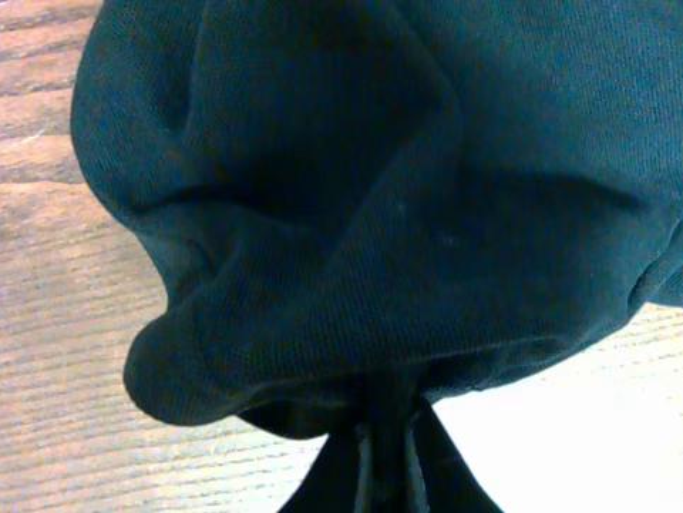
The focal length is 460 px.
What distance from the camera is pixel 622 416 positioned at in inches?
5.39

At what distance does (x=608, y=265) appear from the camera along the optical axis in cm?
12.4

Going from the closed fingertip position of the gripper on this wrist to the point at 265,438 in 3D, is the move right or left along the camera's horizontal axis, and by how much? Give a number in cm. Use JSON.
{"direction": "left", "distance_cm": 3.3}

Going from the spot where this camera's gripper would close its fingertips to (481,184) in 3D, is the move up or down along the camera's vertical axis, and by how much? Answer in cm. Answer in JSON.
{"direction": "up", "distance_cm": 5.5}

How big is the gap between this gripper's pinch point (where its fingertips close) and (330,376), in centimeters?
1.6

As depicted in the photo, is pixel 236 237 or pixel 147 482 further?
pixel 147 482

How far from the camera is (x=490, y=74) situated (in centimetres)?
13.3

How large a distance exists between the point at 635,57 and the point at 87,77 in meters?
0.16

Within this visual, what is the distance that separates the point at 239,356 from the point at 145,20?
0.10m

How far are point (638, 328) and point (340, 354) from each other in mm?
98

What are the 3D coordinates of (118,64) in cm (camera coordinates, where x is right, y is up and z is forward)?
(-6.4, 5.6, 14.1)

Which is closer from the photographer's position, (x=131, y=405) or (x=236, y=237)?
(x=236, y=237)

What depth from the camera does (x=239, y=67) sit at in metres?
0.14

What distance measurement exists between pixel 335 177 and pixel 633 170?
8.7cm

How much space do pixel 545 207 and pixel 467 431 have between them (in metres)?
0.07

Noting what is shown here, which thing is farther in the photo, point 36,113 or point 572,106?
point 36,113

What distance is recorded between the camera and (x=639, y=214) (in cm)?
12.5

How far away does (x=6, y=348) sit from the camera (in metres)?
0.16

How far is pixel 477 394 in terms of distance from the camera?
0.14m

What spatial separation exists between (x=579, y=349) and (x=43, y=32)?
0.19m

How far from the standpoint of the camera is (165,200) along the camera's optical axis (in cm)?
14.1

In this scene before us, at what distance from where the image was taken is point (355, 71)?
5.34 inches

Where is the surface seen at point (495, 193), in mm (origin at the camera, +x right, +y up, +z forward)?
(46, 19, 134)

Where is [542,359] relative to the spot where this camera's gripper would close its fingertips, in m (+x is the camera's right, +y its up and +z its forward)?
(0.050, 0.004, 0.034)

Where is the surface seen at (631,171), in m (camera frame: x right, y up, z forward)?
(0.084, 0.025, 0.126)
